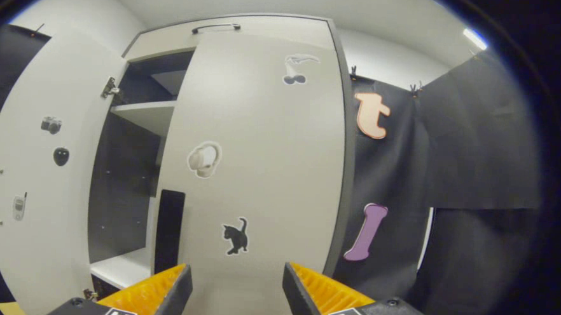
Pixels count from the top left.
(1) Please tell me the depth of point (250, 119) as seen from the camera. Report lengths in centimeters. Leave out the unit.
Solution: 31.1
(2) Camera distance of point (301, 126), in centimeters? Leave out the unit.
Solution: 31.3
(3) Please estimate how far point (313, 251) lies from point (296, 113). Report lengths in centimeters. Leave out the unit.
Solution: 24.0
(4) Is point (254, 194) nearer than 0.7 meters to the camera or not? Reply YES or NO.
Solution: YES
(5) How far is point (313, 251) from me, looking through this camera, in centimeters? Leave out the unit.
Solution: 27.0
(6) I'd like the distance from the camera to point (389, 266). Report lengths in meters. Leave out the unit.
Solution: 0.720
